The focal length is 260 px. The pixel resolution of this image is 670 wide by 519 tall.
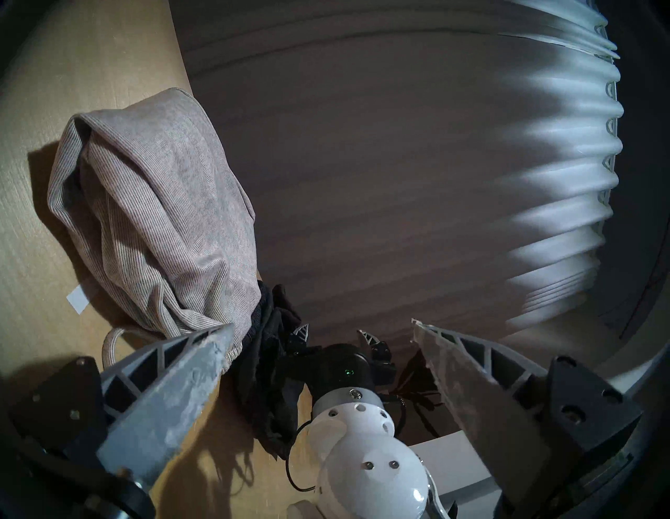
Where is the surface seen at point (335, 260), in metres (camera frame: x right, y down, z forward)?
(0.032, 0.014, 1.186)

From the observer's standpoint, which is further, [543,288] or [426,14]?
[543,288]

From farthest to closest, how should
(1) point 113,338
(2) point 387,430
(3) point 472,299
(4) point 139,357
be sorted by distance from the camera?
(3) point 472,299 > (2) point 387,430 > (1) point 113,338 > (4) point 139,357

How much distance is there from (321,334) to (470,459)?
2.935ft

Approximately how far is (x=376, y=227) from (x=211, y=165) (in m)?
0.96

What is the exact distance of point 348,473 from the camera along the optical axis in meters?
0.14

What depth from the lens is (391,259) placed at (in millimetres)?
1225

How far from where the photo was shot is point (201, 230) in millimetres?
185

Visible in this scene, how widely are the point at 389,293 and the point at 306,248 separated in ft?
1.69

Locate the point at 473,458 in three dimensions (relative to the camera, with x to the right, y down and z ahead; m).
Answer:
(0.526, 0.732, 0.783)

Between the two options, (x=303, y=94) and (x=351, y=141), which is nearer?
(x=303, y=94)

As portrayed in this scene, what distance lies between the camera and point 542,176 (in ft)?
3.71

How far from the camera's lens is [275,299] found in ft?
1.49

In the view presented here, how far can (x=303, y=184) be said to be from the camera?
99.8 cm

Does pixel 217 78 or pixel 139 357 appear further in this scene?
pixel 217 78

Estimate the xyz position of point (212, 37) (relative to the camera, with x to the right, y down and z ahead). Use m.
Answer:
(-0.376, -0.712, 0.694)

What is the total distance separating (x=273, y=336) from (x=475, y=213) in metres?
1.18

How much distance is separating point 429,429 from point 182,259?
1562 millimetres

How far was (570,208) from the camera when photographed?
1269 millimetres

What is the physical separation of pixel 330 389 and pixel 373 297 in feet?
3.66

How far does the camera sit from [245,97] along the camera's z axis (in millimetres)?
814

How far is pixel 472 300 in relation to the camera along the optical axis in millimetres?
1454

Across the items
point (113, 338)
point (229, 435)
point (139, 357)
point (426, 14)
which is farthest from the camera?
point (426, 14)
